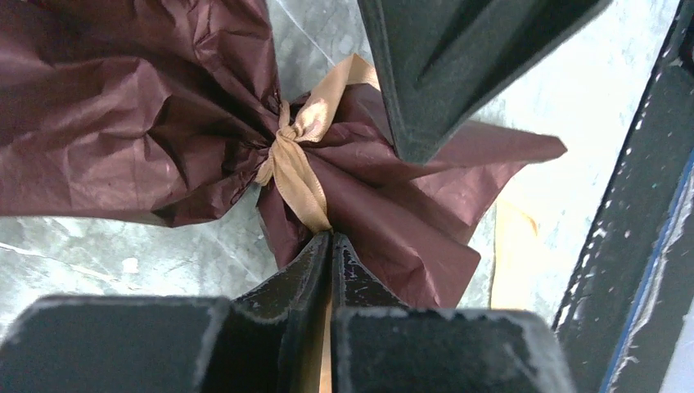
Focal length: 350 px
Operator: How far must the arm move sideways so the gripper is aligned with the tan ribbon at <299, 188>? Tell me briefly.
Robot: Something like 1.2cm left.
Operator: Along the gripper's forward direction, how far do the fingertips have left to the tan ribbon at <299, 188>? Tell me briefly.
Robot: About 0.7cm.
